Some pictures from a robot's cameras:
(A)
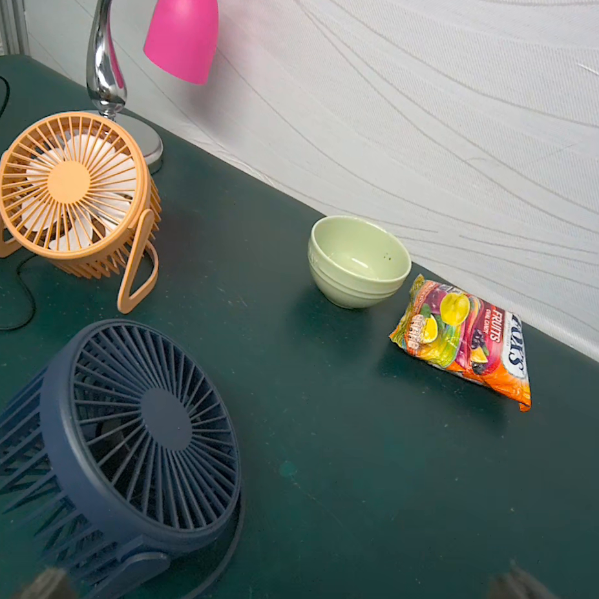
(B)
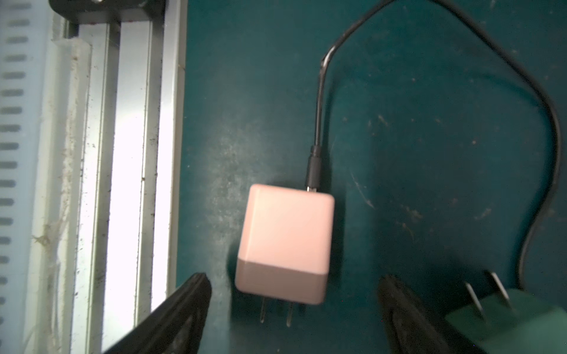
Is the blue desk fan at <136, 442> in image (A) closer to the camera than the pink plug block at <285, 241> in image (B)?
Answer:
no
